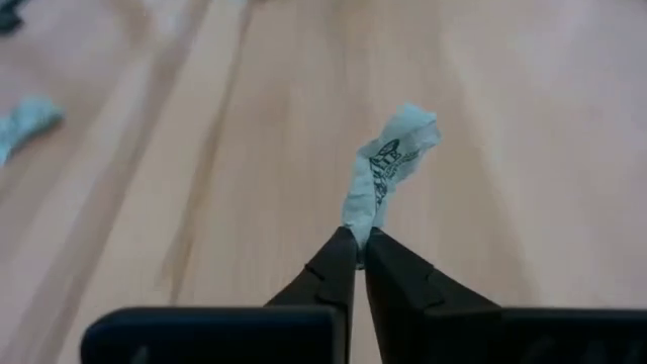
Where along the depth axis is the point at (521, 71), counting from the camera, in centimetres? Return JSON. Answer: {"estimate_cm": 29.4}
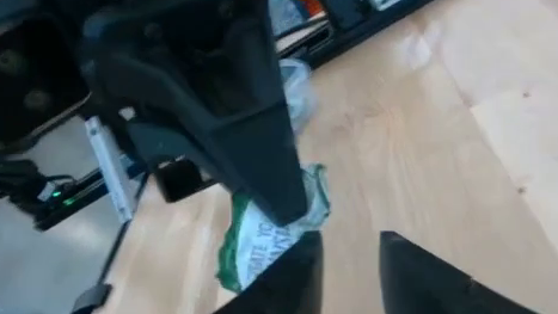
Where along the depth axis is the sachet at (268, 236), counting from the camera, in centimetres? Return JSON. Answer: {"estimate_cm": 11.8}
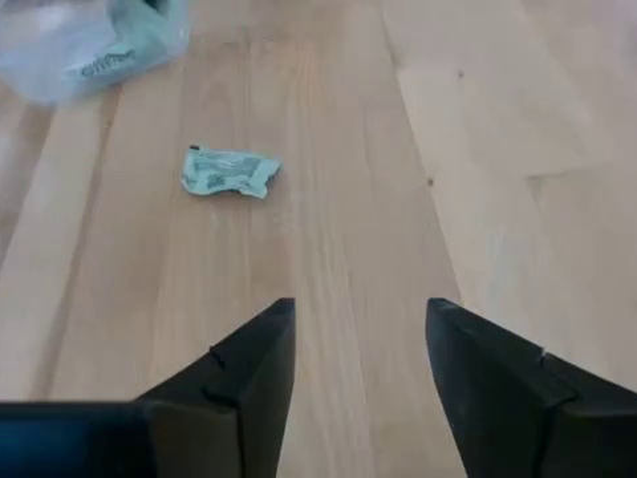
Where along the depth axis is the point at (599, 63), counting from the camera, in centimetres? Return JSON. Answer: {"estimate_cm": 24.6}
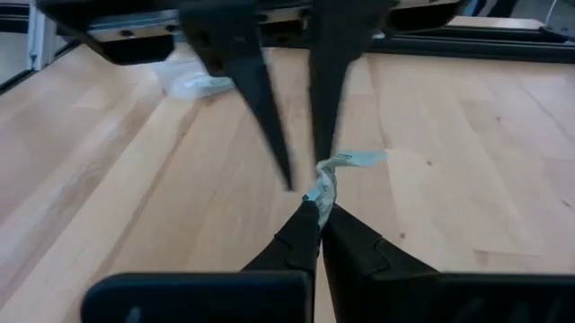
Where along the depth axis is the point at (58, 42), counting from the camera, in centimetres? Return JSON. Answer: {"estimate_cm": 39.6}
